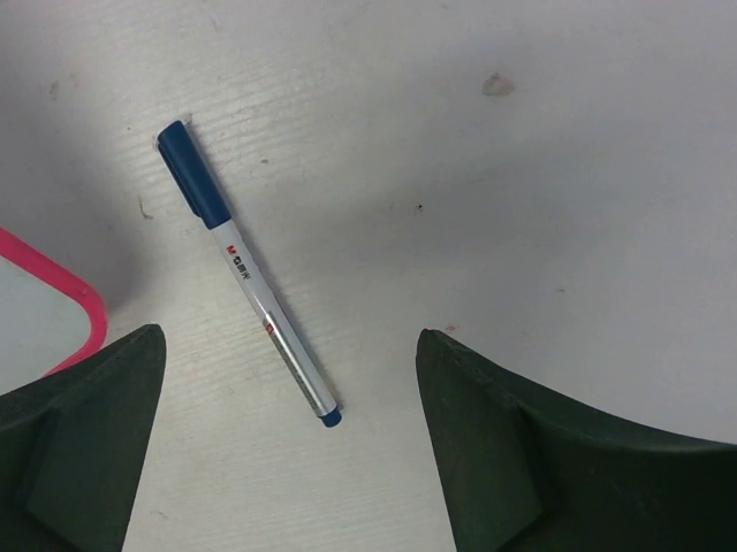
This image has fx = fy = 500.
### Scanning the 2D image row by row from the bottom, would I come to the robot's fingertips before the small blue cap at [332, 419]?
No.

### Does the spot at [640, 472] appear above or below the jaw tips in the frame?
The spot at [640, 472] appears below the jaw tips in the frame.

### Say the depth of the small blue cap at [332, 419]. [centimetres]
I'd say 22.0 cm.

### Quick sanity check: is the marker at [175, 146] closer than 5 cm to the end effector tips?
No

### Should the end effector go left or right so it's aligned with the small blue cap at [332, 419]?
Confirmed: right.

